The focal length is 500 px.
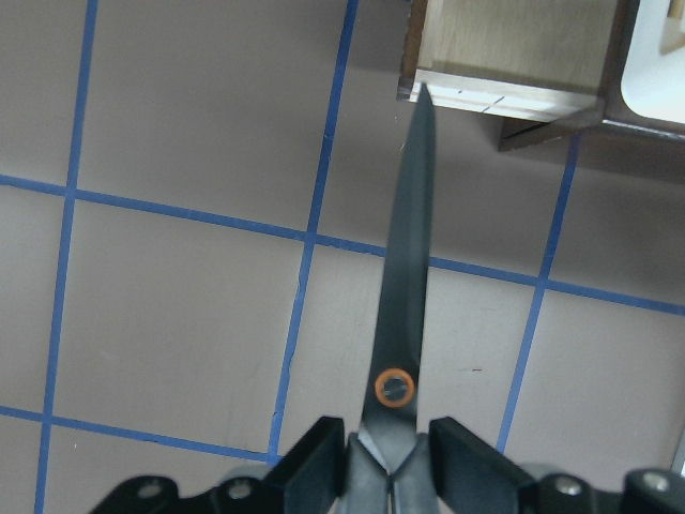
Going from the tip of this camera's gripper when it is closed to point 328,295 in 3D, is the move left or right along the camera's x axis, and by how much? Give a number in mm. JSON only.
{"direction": "left", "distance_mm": 31}

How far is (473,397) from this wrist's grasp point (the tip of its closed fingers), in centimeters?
39.1

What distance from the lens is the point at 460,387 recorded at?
20.43 inches

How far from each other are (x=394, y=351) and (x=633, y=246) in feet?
1.486

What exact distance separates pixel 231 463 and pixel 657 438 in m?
0.458

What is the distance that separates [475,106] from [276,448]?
0.394 metres

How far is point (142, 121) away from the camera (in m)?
0.478

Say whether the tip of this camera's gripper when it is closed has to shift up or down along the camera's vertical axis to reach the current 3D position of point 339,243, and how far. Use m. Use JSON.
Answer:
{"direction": "up", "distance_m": 0.071}

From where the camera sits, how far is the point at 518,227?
1.621 ft

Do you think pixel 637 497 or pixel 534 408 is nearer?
pixel 637 497

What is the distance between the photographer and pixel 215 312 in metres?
0.506

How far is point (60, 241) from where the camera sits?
0.495 meters

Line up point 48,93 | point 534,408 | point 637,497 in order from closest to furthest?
1. point 637,497
2. point 48,93
3. point 534,408

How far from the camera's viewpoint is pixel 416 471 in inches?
5.36

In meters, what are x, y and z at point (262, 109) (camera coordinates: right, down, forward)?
(-0.081, -0.141, 0.477)

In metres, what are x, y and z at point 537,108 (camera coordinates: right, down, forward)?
(0.125, -0.096, 0.323)

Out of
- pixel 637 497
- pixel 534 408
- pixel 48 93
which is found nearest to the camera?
pixel 637 497

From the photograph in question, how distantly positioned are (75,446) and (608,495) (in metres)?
0.568

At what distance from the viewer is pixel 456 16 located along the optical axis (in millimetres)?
351

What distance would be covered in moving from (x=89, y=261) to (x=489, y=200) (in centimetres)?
40.6

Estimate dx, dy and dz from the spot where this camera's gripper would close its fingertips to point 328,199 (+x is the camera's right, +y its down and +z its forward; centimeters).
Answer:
(-3.1, -11.4, 32.9)

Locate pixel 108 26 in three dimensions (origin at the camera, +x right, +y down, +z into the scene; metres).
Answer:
(-0.225, -0.217, 0.466)

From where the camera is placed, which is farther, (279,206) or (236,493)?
(279,206)

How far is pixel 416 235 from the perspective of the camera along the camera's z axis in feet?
0.454

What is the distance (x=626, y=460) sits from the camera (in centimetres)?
53.2

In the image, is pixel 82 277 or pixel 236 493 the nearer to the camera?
pixel 236 493

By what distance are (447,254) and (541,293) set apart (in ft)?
0.342
